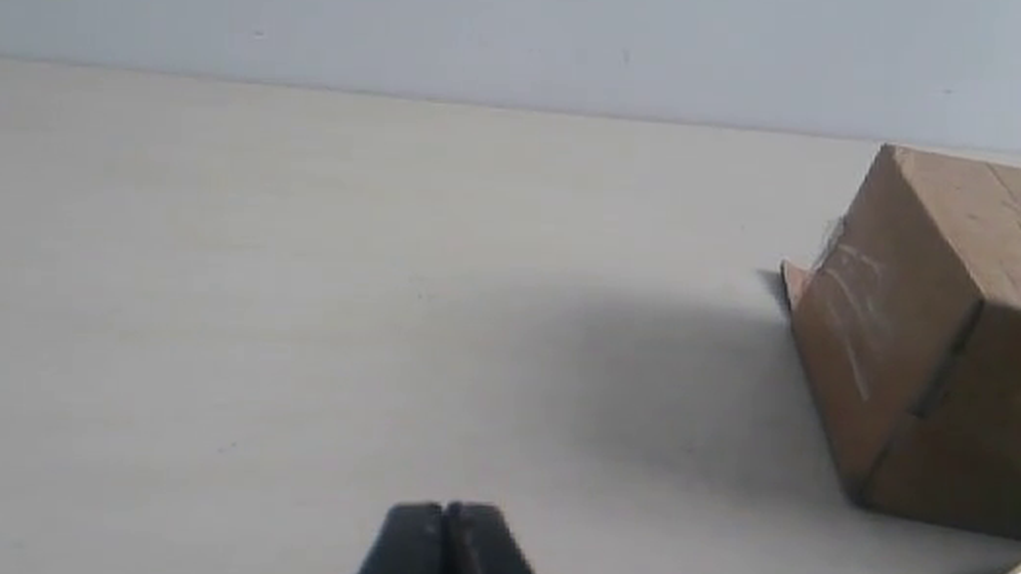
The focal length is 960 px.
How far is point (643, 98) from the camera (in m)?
0.702
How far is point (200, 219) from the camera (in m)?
0.511
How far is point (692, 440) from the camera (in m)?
0.417
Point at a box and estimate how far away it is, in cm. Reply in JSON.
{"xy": [945, 352], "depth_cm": 34.9}
